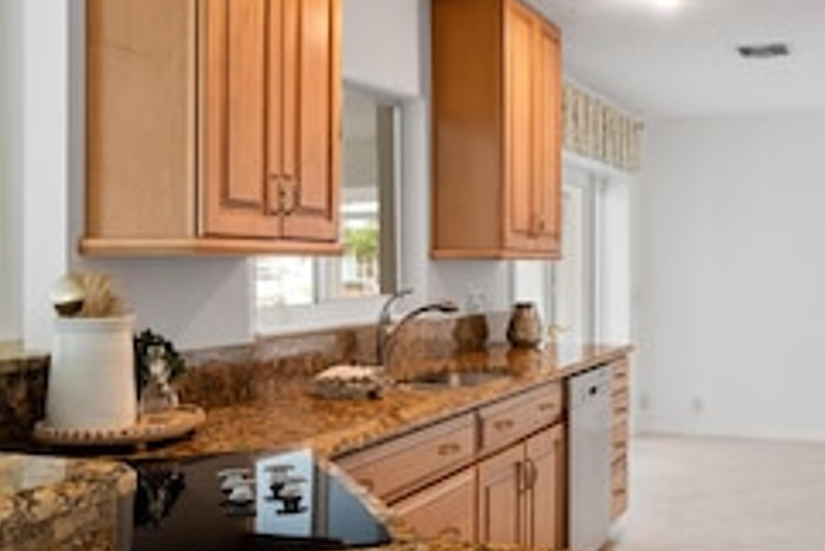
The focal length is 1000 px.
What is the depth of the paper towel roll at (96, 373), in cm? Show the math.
Edges: (90, 316), (90, 432)
True span ≈ 24.2 cm
Span in the image = 432 − 316 = 116 px
Distance from the camera = focal length × true span / span in the image = 1000 × 24.2 / 116 = 208.6 cm
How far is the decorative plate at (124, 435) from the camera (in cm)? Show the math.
Edges: (35, 442), (205, 421)
True span ≈ 35.2 cm
Span in the image = √((205 − 35)² + (442 − 421)²) = 171 px
Distance from the camera = focal length × true span / span in the image = 1000 × 35.2 / 171 = 205.8 cm
